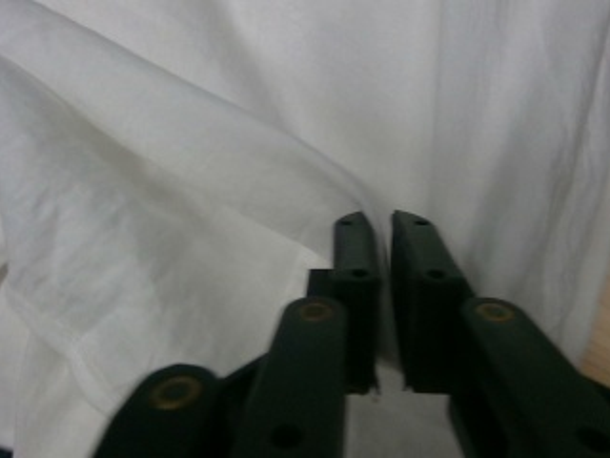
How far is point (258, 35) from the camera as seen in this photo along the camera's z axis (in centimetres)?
16.4

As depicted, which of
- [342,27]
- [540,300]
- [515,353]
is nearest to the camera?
[515,353]

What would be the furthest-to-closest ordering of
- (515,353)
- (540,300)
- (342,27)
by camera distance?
1. (342,27)
2. (540,300)
3. (515,353)

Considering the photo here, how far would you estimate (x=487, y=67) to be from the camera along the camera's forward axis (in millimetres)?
123

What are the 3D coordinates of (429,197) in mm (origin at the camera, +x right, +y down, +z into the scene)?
(38, -10, 123)

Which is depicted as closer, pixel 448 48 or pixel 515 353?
pixel 515 353

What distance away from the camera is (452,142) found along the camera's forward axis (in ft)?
0.404

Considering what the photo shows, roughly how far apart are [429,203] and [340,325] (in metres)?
0.067

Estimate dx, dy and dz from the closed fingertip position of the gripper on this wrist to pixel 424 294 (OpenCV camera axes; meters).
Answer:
(0.004, 0.005, -0.038)

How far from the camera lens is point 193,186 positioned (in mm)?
158

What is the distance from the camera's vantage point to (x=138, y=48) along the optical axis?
0.177m

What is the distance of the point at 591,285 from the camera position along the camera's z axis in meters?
0.101

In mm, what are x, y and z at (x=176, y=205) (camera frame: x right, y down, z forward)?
(-47, -9, 159)

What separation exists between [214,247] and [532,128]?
0.357 ft

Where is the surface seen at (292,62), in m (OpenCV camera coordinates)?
(-0.004, -0.062, 0.155)

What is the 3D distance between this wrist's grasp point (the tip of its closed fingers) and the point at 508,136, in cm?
5.2

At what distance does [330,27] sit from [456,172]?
0.251 feet

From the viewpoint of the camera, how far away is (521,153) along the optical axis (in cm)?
11.2

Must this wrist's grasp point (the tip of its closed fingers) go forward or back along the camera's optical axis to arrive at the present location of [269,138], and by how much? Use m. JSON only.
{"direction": "forward", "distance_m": 0.038}

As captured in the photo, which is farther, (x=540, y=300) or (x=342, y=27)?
(x=342, y=27)

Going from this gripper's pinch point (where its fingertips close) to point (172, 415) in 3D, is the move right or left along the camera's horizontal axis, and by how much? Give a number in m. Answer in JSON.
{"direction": "left", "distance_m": 0.035}

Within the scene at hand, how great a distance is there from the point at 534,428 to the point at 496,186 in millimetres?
81

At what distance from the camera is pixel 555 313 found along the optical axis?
0.342 feet

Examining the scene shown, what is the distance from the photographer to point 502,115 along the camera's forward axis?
0.117 metres

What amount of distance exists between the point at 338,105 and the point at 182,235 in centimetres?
7.2
